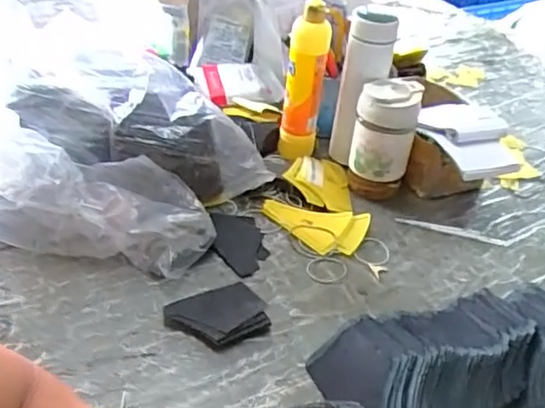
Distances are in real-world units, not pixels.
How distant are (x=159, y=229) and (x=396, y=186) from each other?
1.167 feet

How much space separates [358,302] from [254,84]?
0.464 meters

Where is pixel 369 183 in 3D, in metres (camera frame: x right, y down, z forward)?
(0.138, -0.029, 0.831)

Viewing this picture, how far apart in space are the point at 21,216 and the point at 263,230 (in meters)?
0.287

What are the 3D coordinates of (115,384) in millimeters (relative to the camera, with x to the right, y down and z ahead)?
(-148, 170, 551)

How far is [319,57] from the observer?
770mm

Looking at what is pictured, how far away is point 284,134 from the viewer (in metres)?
0.870

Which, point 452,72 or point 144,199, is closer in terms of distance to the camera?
point 144,199

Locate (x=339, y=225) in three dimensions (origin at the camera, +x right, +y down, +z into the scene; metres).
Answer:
(0.087, 0.027, 0.754)

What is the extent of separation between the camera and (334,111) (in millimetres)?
898

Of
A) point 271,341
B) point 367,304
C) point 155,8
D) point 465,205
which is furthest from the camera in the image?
point 155,8

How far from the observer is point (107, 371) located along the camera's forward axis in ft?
1.839

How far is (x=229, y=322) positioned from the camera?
0.607m

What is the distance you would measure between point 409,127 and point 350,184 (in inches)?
5.16

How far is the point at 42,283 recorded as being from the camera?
0.637 meters

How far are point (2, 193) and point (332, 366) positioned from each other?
37.7 cm

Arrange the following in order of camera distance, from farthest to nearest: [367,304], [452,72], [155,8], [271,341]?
[155,8] > [452,72] > [367,304] > [271,341]

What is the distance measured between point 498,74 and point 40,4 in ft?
3.249

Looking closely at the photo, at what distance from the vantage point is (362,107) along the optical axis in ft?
2.460

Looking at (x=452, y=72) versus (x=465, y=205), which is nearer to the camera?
(x=465, y=205)

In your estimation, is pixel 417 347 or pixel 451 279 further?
pixel 451 279

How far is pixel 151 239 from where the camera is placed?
0.676 metres

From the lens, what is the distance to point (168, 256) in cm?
65.2
